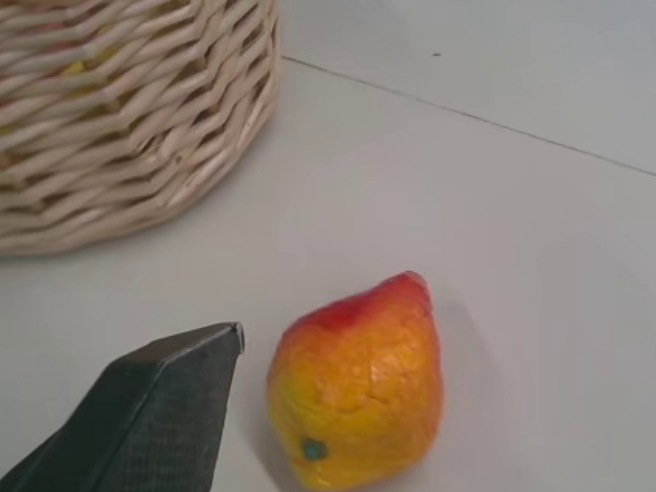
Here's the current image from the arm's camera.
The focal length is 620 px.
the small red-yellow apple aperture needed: 4.7 cm.
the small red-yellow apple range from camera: 15.2 cm.
